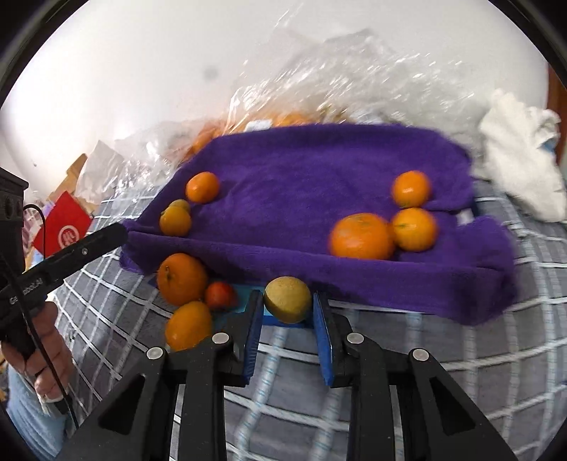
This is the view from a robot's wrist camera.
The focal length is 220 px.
The purple cloth at (288, 183) is the target; the vertical direction the yellow-green fruit at (286, 296) needs to travel in the image is up.
Pushing the yellow-green fruit at (286, 296) to the purple cloth at (288, 183) moves it, in depth from the camera, farther
